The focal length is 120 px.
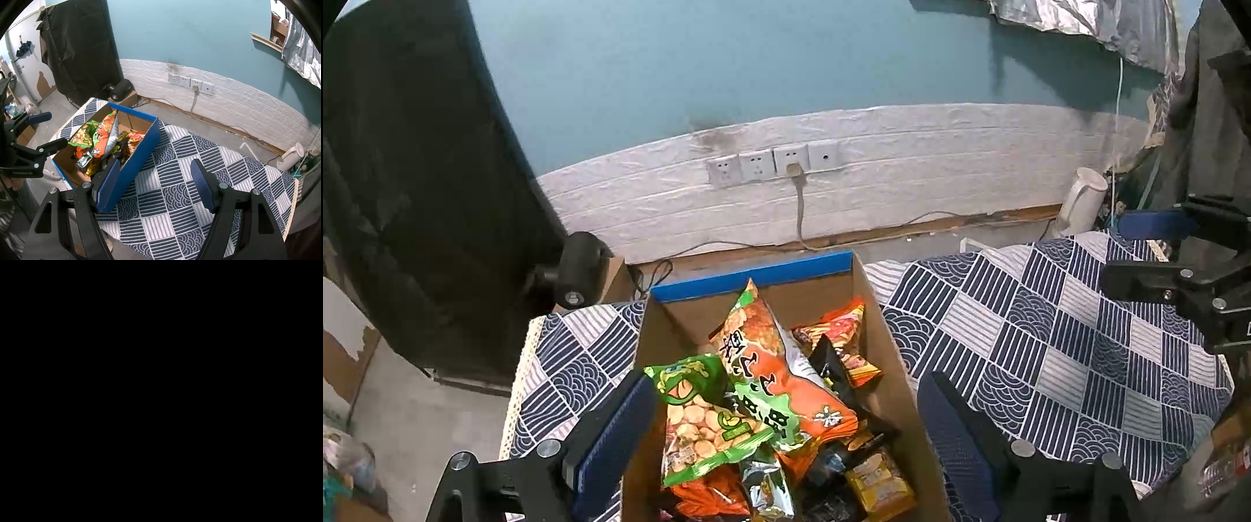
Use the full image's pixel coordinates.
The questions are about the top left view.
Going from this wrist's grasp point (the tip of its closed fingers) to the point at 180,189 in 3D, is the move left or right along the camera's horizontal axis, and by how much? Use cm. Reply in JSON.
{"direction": "right", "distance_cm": 7.0}

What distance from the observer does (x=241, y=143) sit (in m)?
0.779

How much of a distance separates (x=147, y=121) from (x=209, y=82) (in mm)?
568

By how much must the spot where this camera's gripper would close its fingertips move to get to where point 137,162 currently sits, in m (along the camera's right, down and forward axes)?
(-0.049, 0.056, 0.204)

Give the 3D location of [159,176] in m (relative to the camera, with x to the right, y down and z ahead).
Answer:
(0.012, 0.136, 0.341)

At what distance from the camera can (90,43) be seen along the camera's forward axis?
0.682 meters

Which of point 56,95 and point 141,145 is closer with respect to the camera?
point 141,145

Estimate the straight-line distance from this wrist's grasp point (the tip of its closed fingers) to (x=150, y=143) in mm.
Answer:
239

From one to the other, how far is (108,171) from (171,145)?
33.5 cm

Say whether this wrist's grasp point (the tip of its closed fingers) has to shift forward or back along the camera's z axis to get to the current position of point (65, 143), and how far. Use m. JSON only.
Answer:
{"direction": "forward", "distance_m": 0.020}

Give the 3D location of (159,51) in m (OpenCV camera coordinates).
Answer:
(0.026, -0.543, 0.741)

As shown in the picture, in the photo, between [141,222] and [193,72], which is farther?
[193,72]

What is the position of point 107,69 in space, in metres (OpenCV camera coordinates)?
(-0.421, -0.528, 0.936)

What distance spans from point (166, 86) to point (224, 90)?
0.443 m

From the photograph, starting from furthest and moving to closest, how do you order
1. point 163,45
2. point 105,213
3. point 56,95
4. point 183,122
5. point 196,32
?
point 56,95 → point 183,122 → point 163,45 → point 196,32 → point 105,213

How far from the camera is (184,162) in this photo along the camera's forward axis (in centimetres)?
36.6

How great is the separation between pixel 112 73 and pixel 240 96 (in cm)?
104.8

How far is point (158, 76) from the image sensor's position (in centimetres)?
91.3

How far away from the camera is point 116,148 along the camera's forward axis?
1.059ft

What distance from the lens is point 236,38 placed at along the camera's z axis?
16.03 inches

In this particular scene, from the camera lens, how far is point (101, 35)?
0.701m

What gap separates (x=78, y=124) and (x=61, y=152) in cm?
25.7

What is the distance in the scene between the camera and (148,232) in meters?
0.240

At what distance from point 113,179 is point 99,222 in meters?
0.308

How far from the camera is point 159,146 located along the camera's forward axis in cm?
42.2

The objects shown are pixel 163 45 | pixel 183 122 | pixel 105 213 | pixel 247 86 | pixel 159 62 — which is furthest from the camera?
pixel 183 122
